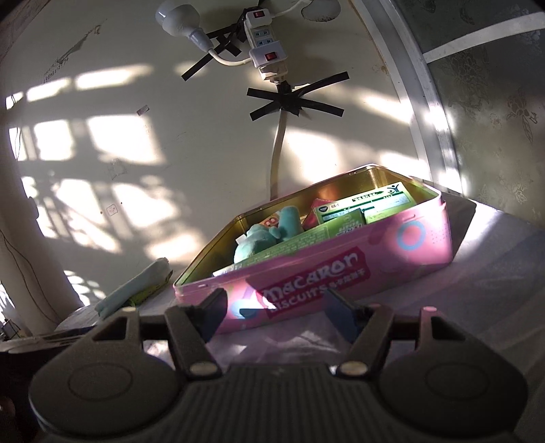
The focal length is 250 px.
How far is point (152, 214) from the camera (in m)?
0.558
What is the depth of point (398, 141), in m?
0.518
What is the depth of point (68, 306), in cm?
64.9
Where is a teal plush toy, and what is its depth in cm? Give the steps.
Position in the image: (290, 226)
Edge pixels: (269, 228), (300, 219)
Size in the image = sqrt((300 - 269)^2 + (228 - 219)^2) = 32 px
Actual size ≈ 4.3 cm
Distance from the camera = focal length * actual size / size in the image = 250 * 4.3 / 32 = 33.6 cm
